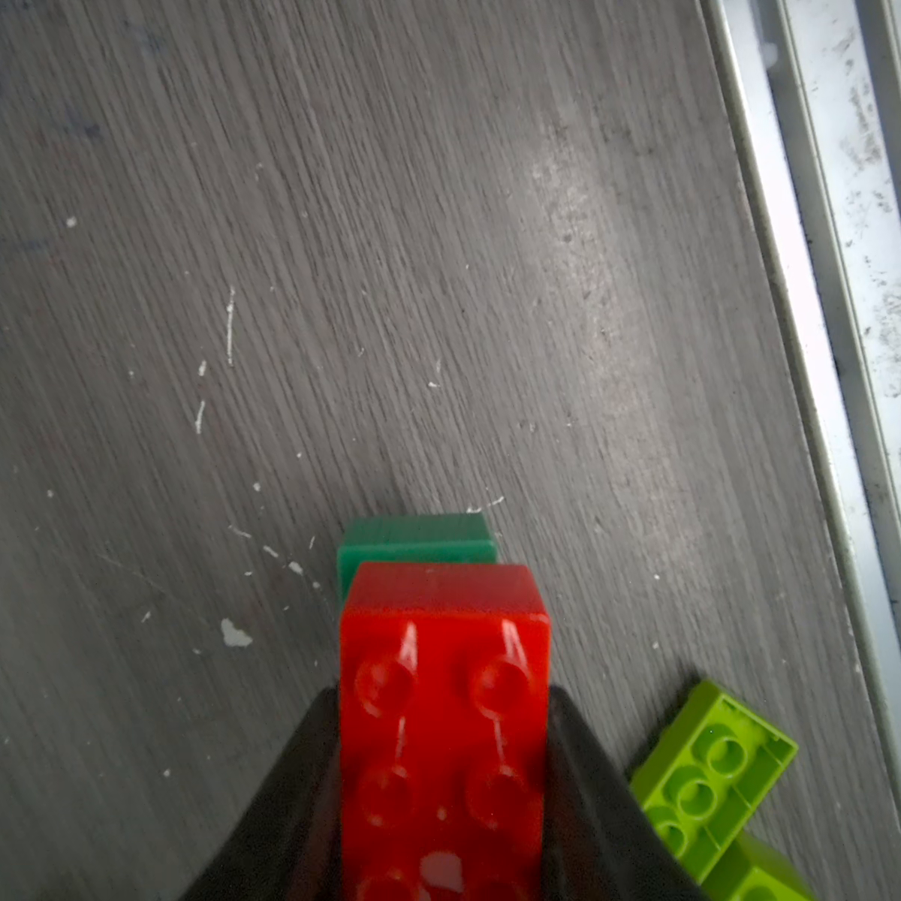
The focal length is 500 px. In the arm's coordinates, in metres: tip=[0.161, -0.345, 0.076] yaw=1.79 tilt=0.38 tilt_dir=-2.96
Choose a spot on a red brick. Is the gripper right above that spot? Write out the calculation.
Red brick: at (444, 779)
Where the gripper would land: (432, 718)
Error right in the picture ≈ 0.001 m
Error up in the picture ≈ 0.007 m (measured in the arm's xy plane; from this camera angle, the point appears below the landing spot)
Picture right, in the arm's axes = (cos(yaw), sin(yaw)) = (cos(1.79), sin(1.79)) = (-0.217, 0.976)
Picture up, in the arm's axes = (-sin(yaw), cos(yaw)) = (-0.976, -0.217)
Move = error right × picture right + error up × picture up = 0.001 × (-0.217, 0.976) + 0.007 × (-0.976, -0.217) = (-0.007, -0.001) m
Target = tip + move = (0.161, -0.345) + (-0.007, -0.001) = (0.154, -0.346) m
Distance to move = √((-0.007)² + (-0.001)²) = 0.007 m
Lined up (within 0.02 m)? 0.007 < 0.02, so yes
